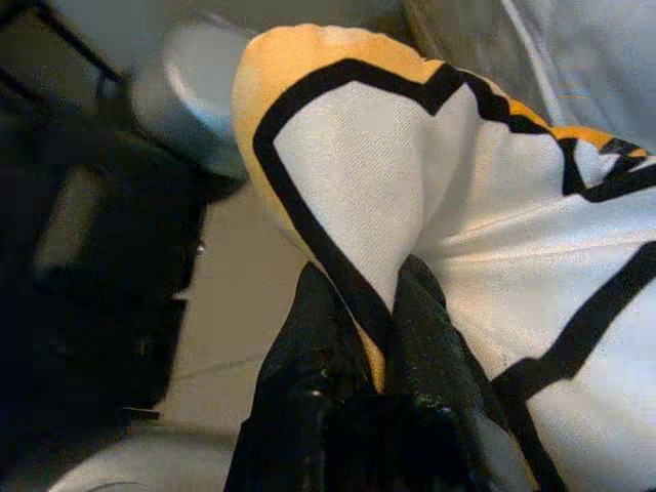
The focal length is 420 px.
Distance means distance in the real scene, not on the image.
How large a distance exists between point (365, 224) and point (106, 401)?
0.238 feet

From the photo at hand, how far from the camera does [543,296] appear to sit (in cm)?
8.6

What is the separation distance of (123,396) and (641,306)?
108 millimetres

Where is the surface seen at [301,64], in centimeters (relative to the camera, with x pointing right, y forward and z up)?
(-0.5, 7.5, 3.3)

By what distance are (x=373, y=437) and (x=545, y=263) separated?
5.6cm

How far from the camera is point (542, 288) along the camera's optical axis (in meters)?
0.087

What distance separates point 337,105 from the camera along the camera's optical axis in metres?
0.077

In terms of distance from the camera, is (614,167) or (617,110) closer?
(614,167)

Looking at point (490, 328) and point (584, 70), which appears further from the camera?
point (584, 70)

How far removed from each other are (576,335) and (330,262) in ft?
0.160

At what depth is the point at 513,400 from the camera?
0.080 meters

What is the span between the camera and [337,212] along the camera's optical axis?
0.070m

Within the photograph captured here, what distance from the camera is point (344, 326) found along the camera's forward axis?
0.066m

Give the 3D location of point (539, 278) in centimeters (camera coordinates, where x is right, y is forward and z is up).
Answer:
(4.5, 8.9, -0.7)

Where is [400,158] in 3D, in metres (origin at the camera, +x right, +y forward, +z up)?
(0.013, 0.076, 0.016)

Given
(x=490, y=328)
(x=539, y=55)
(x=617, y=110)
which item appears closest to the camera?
(x=490, y=328)

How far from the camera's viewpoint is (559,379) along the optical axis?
77 millimetres

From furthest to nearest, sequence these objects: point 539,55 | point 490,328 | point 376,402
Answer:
point 539,55
point 490,328
point 376,402

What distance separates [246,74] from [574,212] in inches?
3.05

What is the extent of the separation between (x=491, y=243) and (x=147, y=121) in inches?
7.49

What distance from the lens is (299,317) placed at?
68mm

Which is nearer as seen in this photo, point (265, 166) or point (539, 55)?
point (265, 166)

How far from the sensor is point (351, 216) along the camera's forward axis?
0.229 ft
